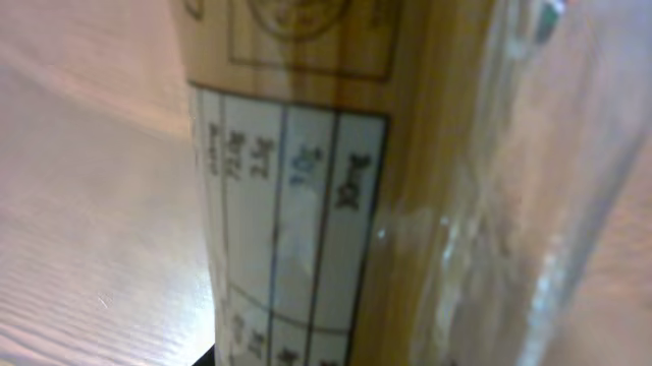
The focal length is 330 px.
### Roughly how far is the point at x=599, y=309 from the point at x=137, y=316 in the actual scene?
roughly 38.2 cm

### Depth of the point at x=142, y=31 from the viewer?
Close to 26.6 cm.

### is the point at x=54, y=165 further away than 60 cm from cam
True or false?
False.

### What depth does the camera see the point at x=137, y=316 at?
Close to 25.0 cm.

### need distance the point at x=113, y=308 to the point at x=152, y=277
It's about 3.6 cm.

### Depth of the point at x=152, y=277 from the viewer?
Around 25.3 cm.

